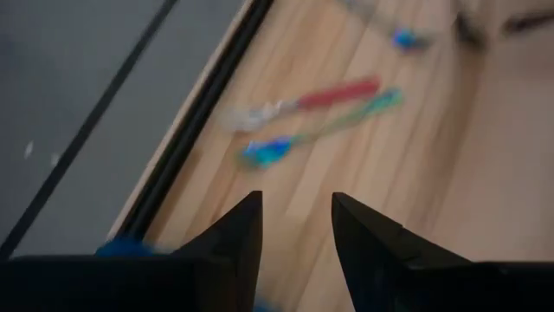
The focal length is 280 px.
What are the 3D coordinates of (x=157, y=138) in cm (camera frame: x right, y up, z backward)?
(-56.5, 9.4, -129.8)

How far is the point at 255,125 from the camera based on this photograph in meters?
0.325

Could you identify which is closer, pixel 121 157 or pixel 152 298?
pixel 152 298

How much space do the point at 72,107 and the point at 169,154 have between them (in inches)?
56.91

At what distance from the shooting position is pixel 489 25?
331 millimetres

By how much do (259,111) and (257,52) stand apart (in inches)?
3.43

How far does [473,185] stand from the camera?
0.279m

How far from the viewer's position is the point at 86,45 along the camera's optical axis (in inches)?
59.51

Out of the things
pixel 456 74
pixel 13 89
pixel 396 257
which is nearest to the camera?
pixel 396 257

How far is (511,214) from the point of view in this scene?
266mm

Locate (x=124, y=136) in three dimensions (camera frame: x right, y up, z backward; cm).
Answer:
(-73.3, 10.5, -132.2)

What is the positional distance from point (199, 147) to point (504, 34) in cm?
38.1

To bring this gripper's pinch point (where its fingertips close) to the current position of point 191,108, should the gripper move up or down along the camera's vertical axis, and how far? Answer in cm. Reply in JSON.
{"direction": "up", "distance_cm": 7.6}

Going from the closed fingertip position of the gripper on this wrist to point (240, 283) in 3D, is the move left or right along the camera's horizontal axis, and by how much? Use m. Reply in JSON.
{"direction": "left", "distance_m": 0.019}

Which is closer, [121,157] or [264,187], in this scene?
[264,187]

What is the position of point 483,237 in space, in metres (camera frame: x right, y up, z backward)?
(0.194, -0.075, -0.263)

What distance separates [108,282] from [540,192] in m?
0.361

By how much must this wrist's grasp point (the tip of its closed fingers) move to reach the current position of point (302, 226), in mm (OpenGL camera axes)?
(14, -50, -177)

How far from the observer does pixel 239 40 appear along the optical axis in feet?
1.152

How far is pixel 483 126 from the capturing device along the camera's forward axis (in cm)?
29.5

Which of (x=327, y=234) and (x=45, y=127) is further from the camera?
(x=45, y=127)

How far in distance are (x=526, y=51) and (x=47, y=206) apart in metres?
1.659

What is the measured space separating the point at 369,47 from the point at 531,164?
8.31 inches

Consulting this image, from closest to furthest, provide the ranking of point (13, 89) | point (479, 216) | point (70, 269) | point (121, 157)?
point (70, 269) → point (479, 216) → point (121, 157) → point (13, 89)

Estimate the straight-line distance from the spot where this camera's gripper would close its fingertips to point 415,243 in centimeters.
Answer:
4.8

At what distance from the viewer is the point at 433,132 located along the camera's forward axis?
30.0 cm

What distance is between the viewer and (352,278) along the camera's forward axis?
0.087m
